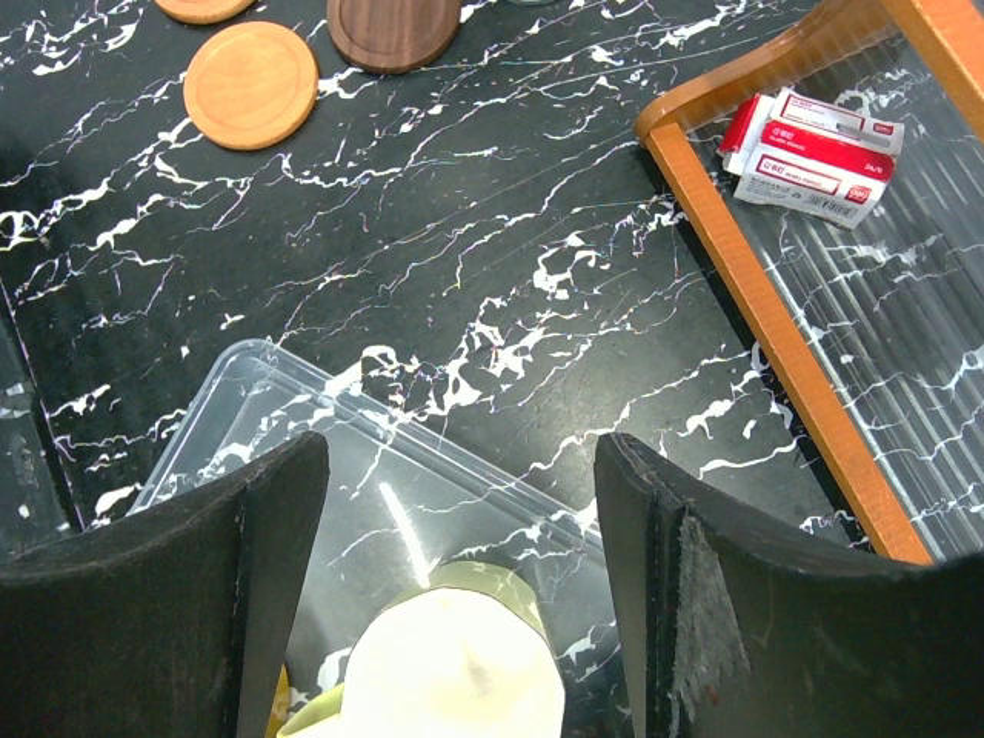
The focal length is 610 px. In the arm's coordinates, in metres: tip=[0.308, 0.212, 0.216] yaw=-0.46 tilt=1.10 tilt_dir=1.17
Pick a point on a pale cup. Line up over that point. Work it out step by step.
Pale cup: at (446, 675)
Spot straight below the gripper: (506, 478)
Gap right in the picture: about -0.016 m
Gap up in the picture: about -0.076 m
Picture right, in the arm's axes = (cos(yaw), sin(yaw)) = (cos(-0.46), sin(-0.46)) = (0.896, -0.444)
Picture up, in the arm's axes = (-sin(yaw), cos(yaw)) = (0.444, 0.896)
Move = gap right * picture right + gap up * picture up = -0.016 * (0.896, -0.444) + (-0.076) * (0.444, 0.896) = (-0.048, -0.061) m
Target = tip + move = (0.308, 0.212) + (-0.048, -0.061) = (0.260, 0.151) m
Distance to move = sqrt((-0.048)^2 + (-0.061)^2) = 0.078 m
Already lined up (within 0.02 m)? 0.078 >= 0.02, so no
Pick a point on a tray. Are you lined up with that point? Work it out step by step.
Tray: at (231, 385)
Spot straight below the gripper: (506, 478)
Gap right in the picture: about -0.160 m
Gap up in the picture: about 0.055 m
Picture right, in the arm's axes = (cos(yaw), sin(yaw)) = (cos(-0.46), sin(-0.46)) = (0.896, -0.444)
Picture up, in the arm's axes = (-sin(yaw), cos(yaw)) = (0.444, 0.896)
Move = gap right * picture right + gap up * picture up = -0.160 * (0.896, -0.444) + 0.055 * (0.444, 0.896) = (-0.119, 0.120) m
Target = tip + move = (0.308, 0.212) + (-0.119, 0.120) = (0.189, 0.332) m
Distance to move = sqrt((-0.119)^2 + 0.120^2) = 0.169 m
Lined up (within 0.02 m)? 0.169 >= 0.02, so no
